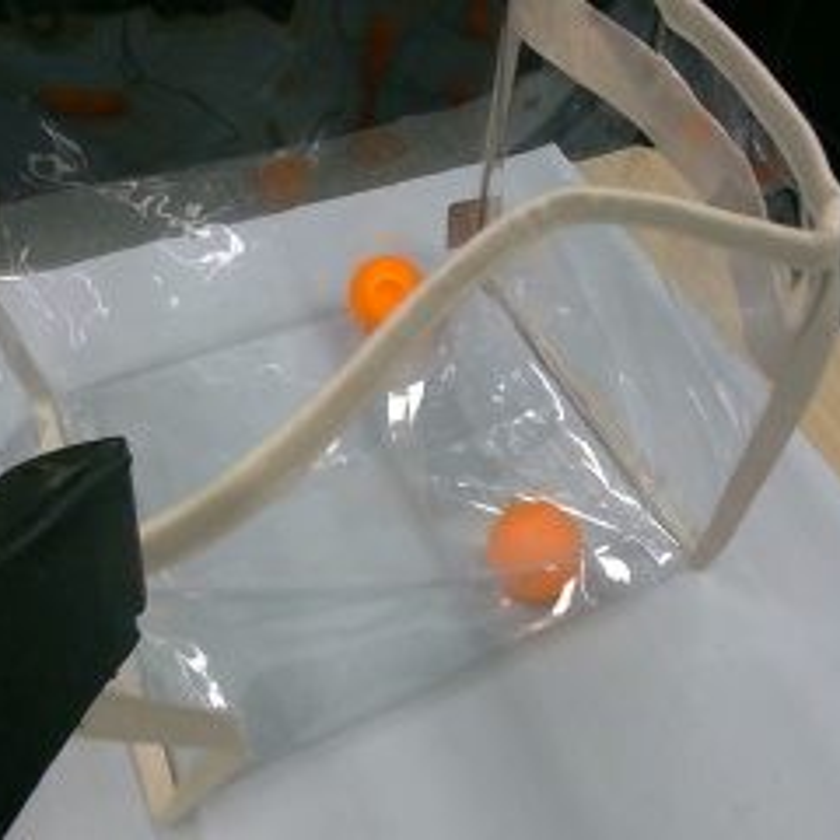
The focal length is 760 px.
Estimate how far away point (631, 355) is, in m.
0.41
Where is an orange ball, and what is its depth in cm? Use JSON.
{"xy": [533, 544], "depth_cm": 30.8}
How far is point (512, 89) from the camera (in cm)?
33.6
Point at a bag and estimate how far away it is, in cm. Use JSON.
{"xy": [82, 243], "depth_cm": 37.8}
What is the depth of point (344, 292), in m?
0.42
